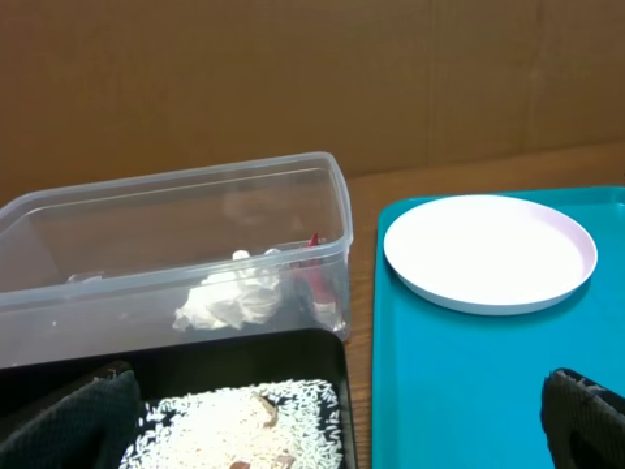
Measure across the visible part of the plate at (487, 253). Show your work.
Physical span ≈ 18.3 cm
Edge pixels: (386, 255), (597, 255)
Span in the image = 597 - 386 = 211 px
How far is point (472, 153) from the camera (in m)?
0.617
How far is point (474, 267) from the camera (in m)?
0.388
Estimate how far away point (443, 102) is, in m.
0.574
